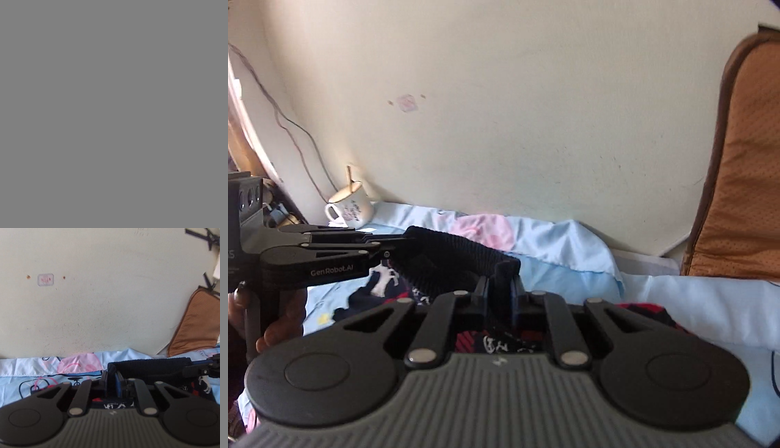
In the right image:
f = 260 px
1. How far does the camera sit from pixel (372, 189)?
About 587 millimetres.
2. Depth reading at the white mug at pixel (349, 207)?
About 504 millimetres.
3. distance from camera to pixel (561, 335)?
About 66 millimetres.
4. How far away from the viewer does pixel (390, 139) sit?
About 408 millimetres.
